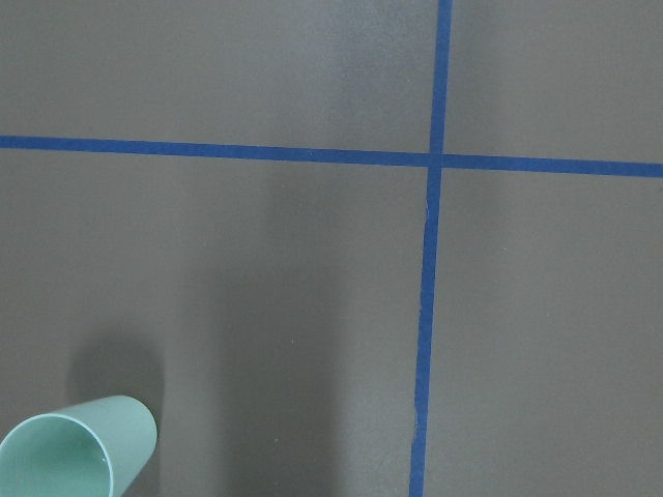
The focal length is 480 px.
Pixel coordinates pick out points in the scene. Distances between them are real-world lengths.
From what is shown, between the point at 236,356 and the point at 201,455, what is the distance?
7.9 cm

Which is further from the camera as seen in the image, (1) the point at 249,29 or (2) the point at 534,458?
(1) the point at 249,29

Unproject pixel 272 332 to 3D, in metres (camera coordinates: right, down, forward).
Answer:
(-0.044, 0.065, 0.361)

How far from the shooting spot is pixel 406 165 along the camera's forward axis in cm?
35.9

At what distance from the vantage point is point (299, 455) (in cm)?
35.6

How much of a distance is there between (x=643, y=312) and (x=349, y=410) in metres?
0.226

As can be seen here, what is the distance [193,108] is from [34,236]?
16.1 cm

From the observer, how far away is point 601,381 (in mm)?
345

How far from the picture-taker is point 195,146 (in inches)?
14.55

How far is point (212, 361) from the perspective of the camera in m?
0.363

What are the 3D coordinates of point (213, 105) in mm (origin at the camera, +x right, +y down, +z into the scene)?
(-91, -110, 370)

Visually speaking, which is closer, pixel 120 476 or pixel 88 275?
pixel 120 476

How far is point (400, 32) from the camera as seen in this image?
363 millimetres

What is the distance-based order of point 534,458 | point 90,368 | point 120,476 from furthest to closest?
point 90,368 > point 534,458 > point 120,476

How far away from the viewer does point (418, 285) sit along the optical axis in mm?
356

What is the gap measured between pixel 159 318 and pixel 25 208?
0.139 m

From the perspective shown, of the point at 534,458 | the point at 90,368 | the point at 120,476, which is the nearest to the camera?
the point at 120,476

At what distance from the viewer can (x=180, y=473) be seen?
1.186 feet

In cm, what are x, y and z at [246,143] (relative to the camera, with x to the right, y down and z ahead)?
(-6.6, -8.0, 36.7)

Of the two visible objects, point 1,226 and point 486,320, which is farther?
point 1,226

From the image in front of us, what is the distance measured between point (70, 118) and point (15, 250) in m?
0.113

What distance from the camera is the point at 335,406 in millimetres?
356

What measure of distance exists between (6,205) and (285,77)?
24.3 cm
